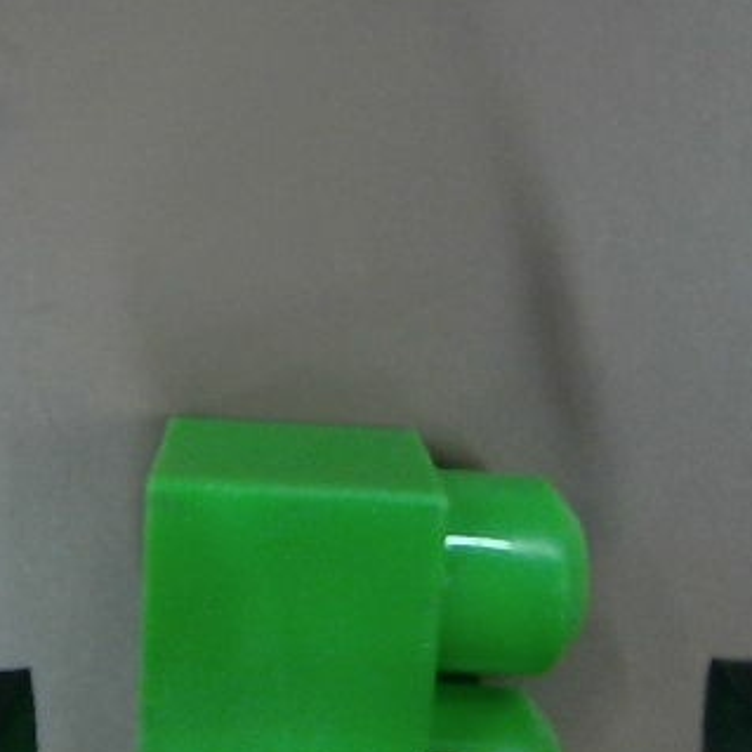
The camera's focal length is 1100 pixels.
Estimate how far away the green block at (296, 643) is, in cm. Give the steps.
Physical size ≈ 5.5 cm
Opposite edges: (145, 639), (562, 652)
Size in the image = √((562 - 145)² + (652 - 639)²) = 417 px
Depth = focal length × physical size / size in the image = 1100 × 5.5 / 417 = 14.5 cm
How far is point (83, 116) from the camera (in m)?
0.159
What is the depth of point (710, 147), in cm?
16.0
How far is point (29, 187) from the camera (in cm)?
16.1
